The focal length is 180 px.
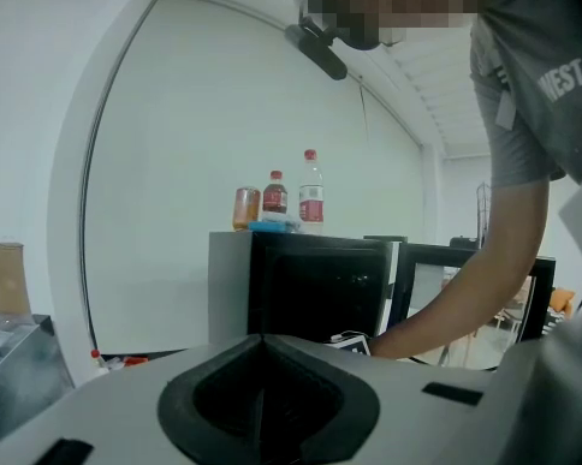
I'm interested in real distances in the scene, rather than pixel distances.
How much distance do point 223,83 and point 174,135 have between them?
38.8cm

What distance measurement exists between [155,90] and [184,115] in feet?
0.619

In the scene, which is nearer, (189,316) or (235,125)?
(189,316)

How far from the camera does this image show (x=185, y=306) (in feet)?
2.160

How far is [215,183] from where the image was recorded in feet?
2.405

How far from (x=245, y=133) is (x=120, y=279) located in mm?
849

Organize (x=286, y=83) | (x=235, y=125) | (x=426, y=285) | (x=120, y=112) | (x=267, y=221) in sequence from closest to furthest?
(x=267, y=221)
(x=426, y=285)
(x=120, y=112)
(x=235, y=125)
(x=286, y=83)

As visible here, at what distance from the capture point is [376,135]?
5.186ft

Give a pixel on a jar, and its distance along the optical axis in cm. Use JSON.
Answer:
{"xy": [245, 209], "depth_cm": 43.1}

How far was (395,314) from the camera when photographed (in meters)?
0.391

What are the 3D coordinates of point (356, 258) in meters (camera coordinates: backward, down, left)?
(-0.433, 0.063, -0.160)

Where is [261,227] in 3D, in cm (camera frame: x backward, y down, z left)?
(-30.2, -0.8, 4.9)

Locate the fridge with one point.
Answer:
(319, 287)

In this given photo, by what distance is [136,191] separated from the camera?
54.2 cm

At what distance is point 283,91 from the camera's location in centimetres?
94.2

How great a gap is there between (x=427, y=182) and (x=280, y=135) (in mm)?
2692

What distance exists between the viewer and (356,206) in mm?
1325

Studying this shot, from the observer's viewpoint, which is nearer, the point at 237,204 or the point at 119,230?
the point at 237,204

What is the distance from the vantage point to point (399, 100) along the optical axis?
1798 mm
